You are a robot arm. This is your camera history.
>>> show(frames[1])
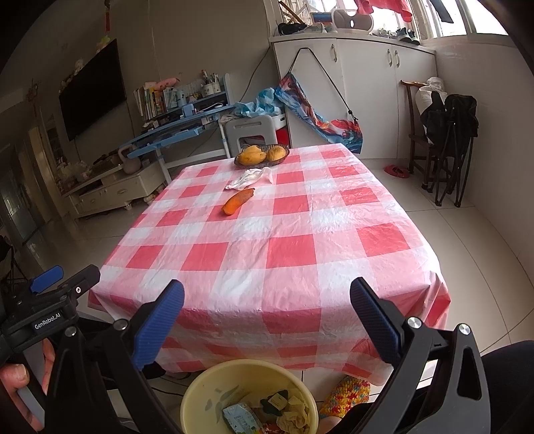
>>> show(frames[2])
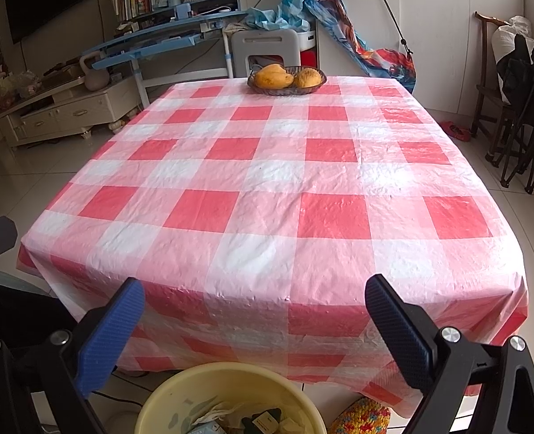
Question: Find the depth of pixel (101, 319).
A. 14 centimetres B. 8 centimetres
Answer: B. 8 centimetres

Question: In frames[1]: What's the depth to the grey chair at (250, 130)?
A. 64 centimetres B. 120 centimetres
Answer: B. 120 centimetres

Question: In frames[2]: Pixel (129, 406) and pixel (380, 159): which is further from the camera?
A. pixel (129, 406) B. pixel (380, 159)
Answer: A. pixel (129, 406)

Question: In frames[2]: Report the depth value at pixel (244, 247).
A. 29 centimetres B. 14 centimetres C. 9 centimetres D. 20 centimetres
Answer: D. 20 centimetres

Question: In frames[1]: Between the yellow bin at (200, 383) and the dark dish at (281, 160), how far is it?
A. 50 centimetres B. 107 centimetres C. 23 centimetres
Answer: A. 50 centimetres

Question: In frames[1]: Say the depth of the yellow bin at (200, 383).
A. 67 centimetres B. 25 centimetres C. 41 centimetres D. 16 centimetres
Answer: B. 25 centimetres

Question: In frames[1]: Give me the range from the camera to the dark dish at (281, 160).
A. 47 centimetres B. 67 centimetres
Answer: A. 47 centimetres

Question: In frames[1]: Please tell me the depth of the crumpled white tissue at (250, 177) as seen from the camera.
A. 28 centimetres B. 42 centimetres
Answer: B. 42 centimetres

